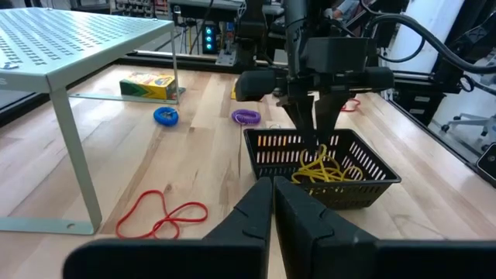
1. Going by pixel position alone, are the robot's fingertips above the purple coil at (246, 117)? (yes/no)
no
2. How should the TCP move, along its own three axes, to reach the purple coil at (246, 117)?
left by 1.8cm, down by 6.4cm, forward by 36.7cm
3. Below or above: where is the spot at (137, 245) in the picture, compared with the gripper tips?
below
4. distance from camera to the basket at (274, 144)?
34.1cm
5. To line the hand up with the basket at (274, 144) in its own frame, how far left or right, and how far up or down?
right by 2.2cm, down by 6.4cm
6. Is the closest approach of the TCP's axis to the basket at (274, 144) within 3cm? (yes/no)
no
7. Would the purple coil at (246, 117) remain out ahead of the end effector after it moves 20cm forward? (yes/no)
yes
